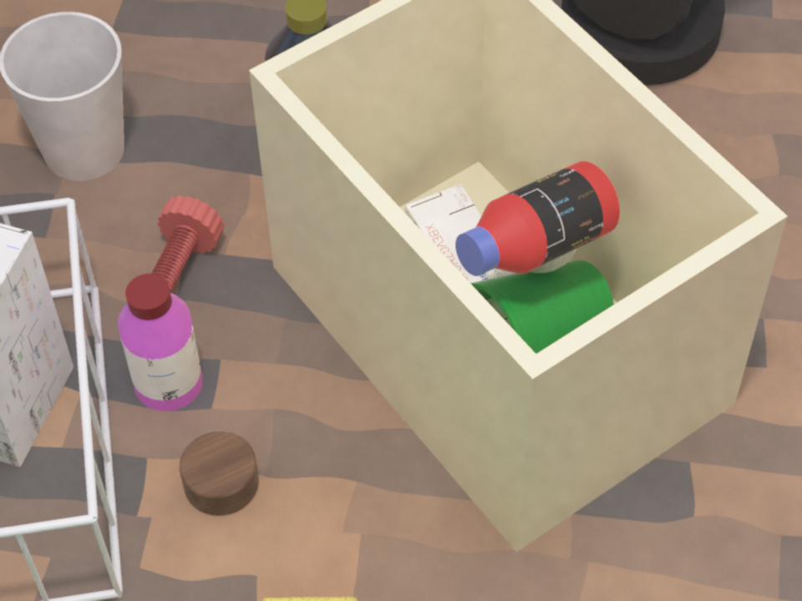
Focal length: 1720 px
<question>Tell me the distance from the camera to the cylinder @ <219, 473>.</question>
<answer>1.179 meters</answer>
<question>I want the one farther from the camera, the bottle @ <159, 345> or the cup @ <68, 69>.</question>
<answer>The cup</answer>
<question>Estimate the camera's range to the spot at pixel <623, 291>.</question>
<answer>1.269 meters</answer>
